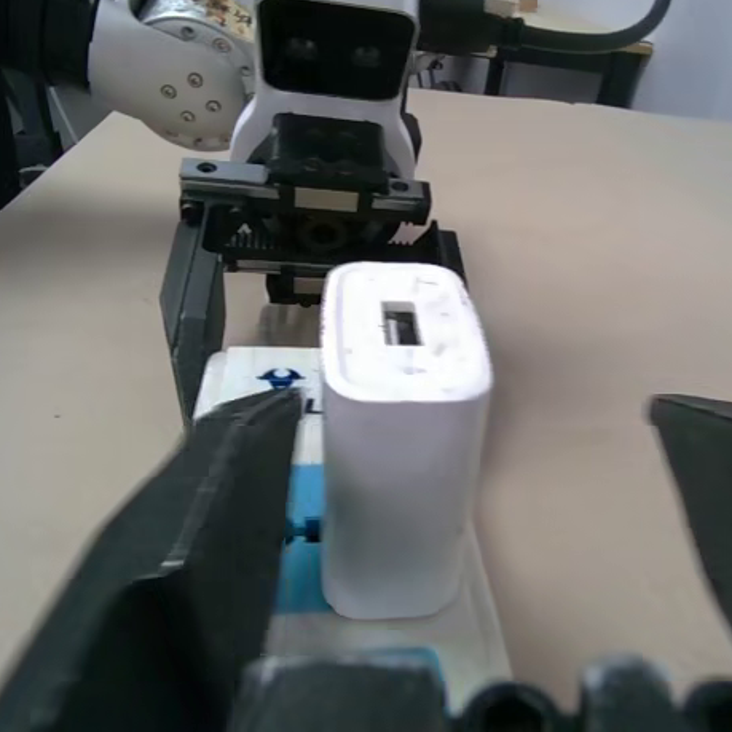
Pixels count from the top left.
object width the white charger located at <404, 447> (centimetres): 2.5
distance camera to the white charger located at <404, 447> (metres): 0.095
